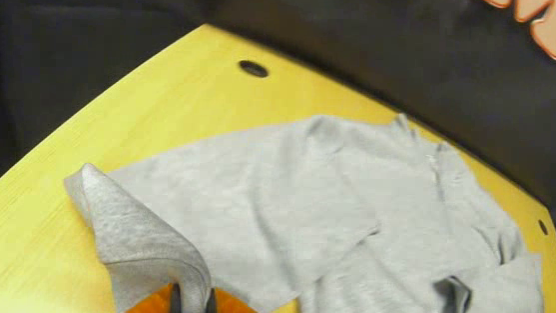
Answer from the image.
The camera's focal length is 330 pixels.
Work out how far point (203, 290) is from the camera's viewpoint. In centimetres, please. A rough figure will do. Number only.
13
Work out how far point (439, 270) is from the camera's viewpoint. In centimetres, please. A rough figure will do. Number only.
33
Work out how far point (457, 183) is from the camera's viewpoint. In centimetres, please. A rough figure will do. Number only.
49
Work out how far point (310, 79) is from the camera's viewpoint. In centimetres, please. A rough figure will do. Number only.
57
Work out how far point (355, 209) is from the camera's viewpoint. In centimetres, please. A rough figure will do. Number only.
32
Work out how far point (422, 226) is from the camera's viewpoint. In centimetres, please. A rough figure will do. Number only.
38
